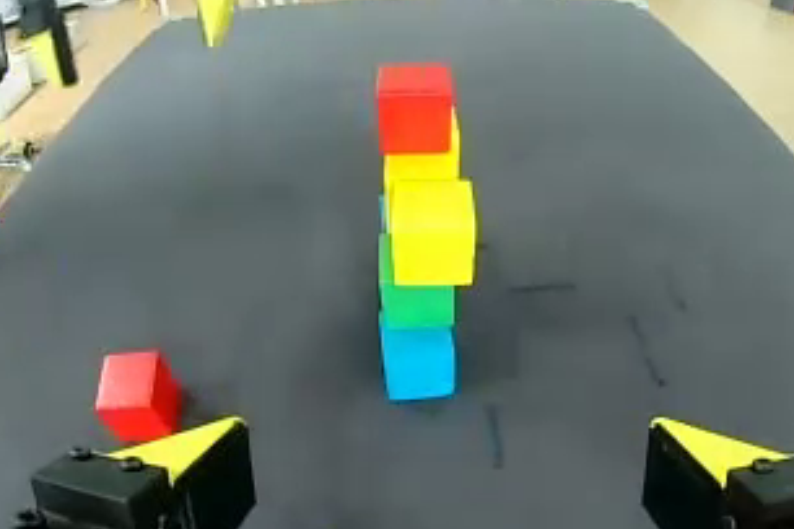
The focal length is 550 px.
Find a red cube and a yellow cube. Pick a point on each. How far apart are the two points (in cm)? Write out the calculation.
Red cube: pixel (413, 92), depth ≈ 21.4 cm
Yellow cube: pixel (432, 213), depth ≈ 20.1 cm
Offset across the image ≈ 5.0 cm
Depth offset = 21.4 − 20.1 = 1.3 cm
Straight-line distance = √(offset across the image² + depth offset²) = √(5.0² + 1.3²) = 5.2 cm
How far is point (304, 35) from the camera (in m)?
0.578
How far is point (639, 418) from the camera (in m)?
0.234
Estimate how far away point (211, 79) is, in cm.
49.6
